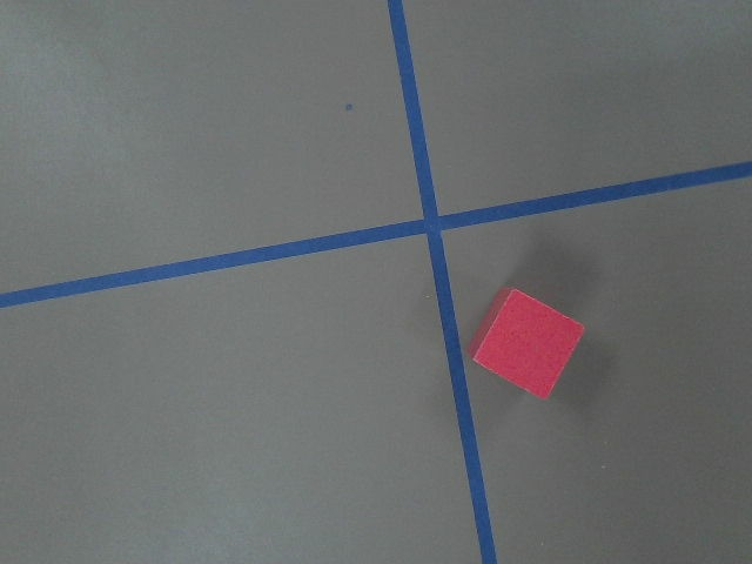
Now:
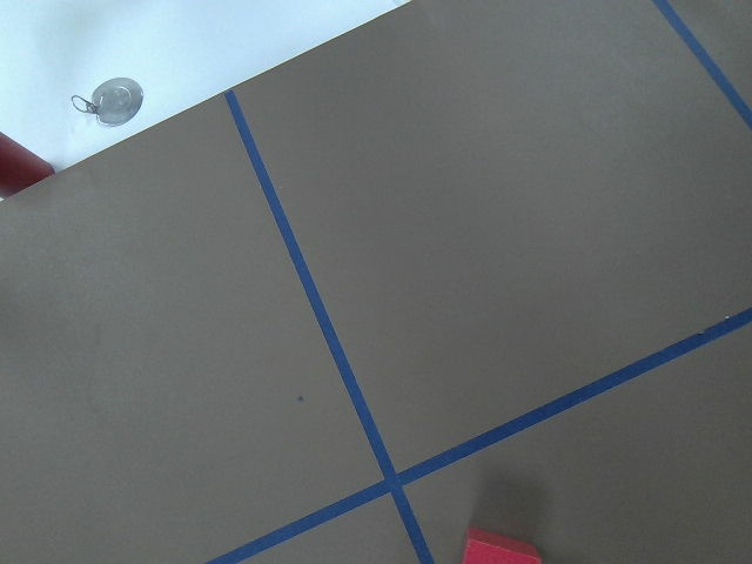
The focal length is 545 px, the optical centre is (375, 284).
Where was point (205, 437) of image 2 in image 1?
[227, 123]
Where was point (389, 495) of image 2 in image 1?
[424, 236]
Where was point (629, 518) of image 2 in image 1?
[674, 320]
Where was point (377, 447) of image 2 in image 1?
[425, 182]
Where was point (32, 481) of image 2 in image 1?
[14, 124]
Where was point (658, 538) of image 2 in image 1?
[697, 346]
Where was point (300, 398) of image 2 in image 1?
[348, 106]
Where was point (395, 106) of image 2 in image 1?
out of view
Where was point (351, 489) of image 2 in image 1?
[384, 220]
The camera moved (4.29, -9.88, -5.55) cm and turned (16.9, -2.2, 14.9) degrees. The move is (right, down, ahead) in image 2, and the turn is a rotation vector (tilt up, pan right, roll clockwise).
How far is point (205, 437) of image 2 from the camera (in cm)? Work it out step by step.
In image 1: (227, 123)
Lens distortion: small
Corrected for the turn = (227, 123) rotated by (-16.9, 2.2, -14.9) degrees = (239, 326)
Disparity in y = 326 - 437 = -111 px
Pixels from centre = 326 - 284 = 42 px
Depth = (focal length · move down - pixels from centre · move ahead) / disparity = (545 · (-9.88) - 42 · (-5.55)) / (-111) = (-5384.6 - (-233.1)) / (-111) = -5151.5 / (-111) = 46.4 cm
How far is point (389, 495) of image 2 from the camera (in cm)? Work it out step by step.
In image 1: (424, 236)
Lens distortion: small
Corrected for the turn = (424, 236) rotated by (-16.9, 2.2, -14.9) degrees = (453, 383)
Disparity in y = 383 - 495 = -112 px
Pixels from centre = 383 - 284 = 99 px
Depth = (focal length · move down - pixels from centre · move ahead) / disparity = (545 · (-9.88) - 99 · (-5.55)) / (-112) = (-5384.6 - (-549.45)) / (-112) = -4835.15 / (-112) = 43.2 cm
